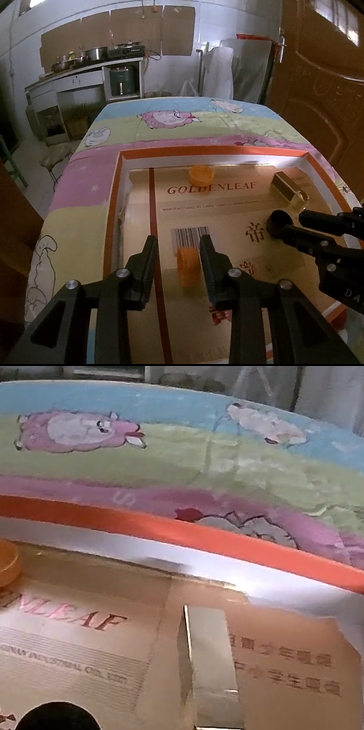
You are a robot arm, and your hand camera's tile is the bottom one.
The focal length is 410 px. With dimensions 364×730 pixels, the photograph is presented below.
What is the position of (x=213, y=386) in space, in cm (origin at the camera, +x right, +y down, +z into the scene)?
(18.3, -74.6, 179.8)

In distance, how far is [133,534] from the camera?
203 mm

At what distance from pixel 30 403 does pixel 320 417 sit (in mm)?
1069

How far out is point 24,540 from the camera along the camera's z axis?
0.696 ft

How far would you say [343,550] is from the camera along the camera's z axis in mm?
267

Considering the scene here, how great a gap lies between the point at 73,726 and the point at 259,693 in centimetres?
7.9

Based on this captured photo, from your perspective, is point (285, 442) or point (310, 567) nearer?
point (310, 567)

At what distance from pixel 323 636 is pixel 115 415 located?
0.295 m

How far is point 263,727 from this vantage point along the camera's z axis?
150 mm

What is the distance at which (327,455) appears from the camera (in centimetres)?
39.6

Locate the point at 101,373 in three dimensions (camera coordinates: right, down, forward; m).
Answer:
(-0.272, -0.712, 1.533)

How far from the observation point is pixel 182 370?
72.74 inches

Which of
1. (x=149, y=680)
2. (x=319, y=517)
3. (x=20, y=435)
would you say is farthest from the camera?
(x=20, y=435)

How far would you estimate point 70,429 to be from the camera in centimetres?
35.6

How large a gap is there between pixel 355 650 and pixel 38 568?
6.54 inches

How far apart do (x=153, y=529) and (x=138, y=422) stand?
0.213 metres

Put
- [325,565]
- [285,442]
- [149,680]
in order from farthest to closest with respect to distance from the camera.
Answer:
[285,442], [325,565], [149,680]

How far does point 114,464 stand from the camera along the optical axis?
0.308 m

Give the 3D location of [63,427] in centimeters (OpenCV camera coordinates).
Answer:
(-10.2, -11.4, 36.0)

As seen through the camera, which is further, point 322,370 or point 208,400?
point 322,370

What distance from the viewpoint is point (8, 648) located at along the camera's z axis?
15.9cm

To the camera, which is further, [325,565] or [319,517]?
[319,517]

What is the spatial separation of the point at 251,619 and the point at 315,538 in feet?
0.342
